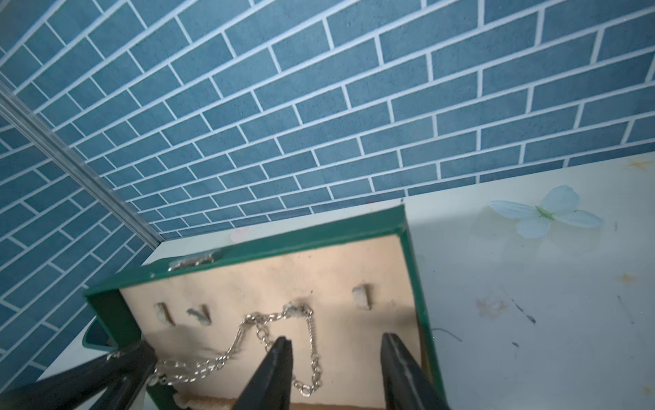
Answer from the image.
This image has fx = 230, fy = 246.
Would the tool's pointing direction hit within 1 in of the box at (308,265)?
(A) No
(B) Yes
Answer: (B) Yes
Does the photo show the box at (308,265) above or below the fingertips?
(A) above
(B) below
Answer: (A) above
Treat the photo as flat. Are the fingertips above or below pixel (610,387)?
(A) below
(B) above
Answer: (B) above
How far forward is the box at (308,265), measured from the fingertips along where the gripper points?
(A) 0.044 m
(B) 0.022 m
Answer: (A) 0.044 m
